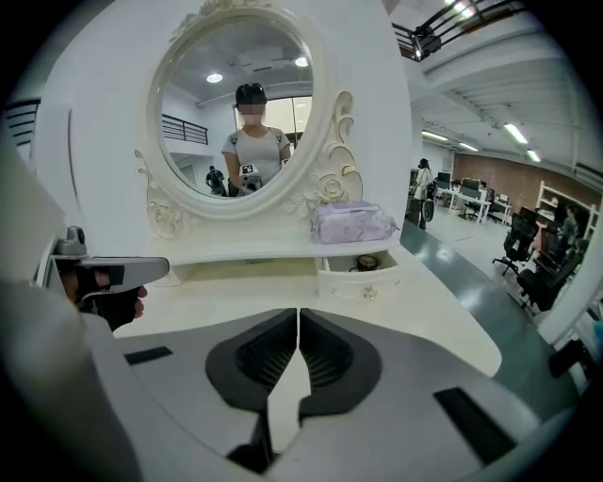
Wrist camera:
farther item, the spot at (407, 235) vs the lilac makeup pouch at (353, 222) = spot at (407, 235)
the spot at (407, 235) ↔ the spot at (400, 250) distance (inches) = 95.4
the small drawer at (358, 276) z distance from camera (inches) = 8.7
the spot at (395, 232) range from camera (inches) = 10.9
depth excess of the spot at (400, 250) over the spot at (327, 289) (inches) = 5.6
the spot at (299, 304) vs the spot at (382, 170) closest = spot at (299, 304)
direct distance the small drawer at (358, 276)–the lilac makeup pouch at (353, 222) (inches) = 4.0
